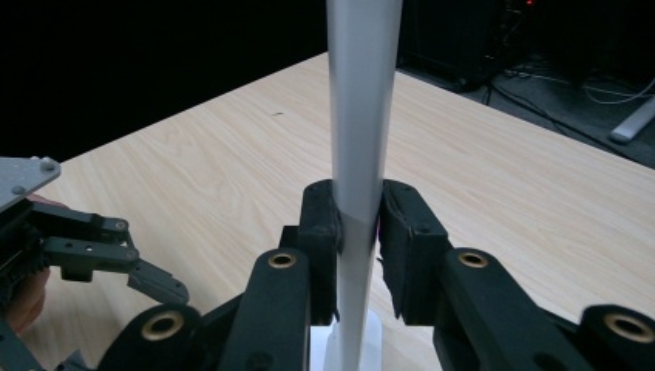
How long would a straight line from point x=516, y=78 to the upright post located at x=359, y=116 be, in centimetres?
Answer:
204.2 centimetres
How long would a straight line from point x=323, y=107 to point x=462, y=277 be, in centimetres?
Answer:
43.8 centimetres
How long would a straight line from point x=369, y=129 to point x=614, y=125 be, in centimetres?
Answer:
184.6 centimetres
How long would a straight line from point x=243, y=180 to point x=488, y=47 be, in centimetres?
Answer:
164.6 centimetres
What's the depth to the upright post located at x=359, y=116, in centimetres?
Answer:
6.9 centimetres
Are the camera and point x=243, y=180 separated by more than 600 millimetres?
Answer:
no
